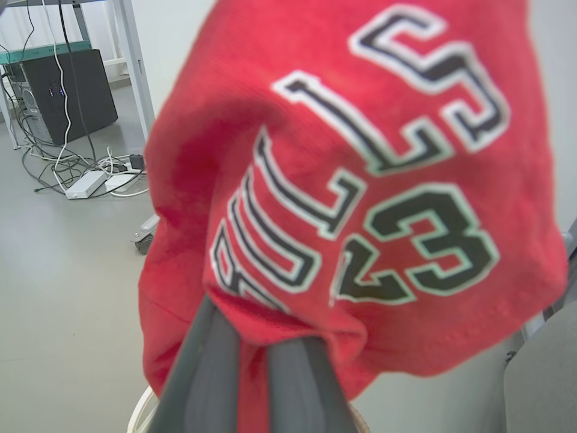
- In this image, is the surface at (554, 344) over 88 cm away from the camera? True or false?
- false
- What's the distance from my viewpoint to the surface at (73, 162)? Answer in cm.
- about 136.4 cm
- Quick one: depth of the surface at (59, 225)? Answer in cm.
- about 94.3 cm
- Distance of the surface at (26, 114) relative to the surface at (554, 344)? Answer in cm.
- about 223.0 cm
